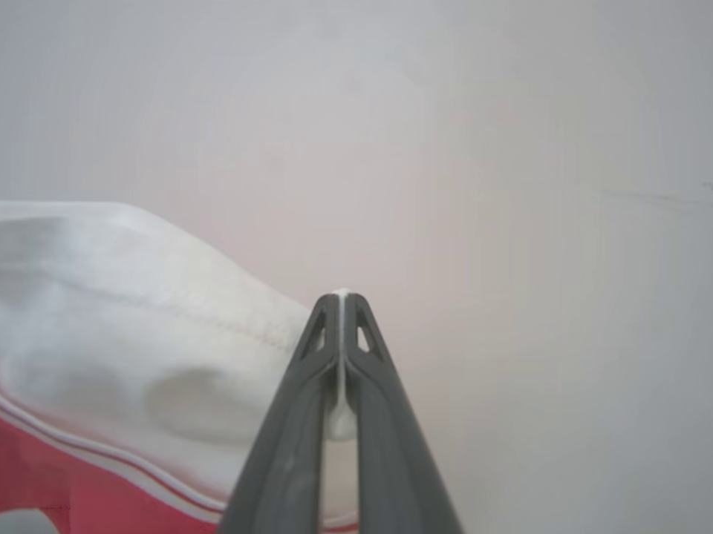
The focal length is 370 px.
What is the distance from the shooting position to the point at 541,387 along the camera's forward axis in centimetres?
32.1

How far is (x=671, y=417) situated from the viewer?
29.2cm

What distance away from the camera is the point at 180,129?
0.37 m

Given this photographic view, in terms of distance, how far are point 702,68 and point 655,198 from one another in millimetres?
115

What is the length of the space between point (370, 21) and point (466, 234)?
0.710 ft

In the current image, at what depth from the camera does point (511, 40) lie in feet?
1.08

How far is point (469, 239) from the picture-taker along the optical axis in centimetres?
33.2

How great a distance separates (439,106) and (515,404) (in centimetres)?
27.8

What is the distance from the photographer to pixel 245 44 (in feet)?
1.16

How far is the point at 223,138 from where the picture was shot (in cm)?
36.8

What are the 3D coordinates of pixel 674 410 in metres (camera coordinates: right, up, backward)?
(0.260, -0.118, -0.292)

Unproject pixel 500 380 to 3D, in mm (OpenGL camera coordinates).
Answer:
(130, -104, -333)

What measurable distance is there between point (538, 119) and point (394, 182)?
0.13 meters

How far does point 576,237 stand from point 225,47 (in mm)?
374

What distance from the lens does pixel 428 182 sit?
33.7cm

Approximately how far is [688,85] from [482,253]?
0.21 meters

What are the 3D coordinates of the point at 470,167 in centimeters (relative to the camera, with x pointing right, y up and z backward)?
(10.2, 8.9, -32.8)

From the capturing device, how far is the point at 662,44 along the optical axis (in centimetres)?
29.1
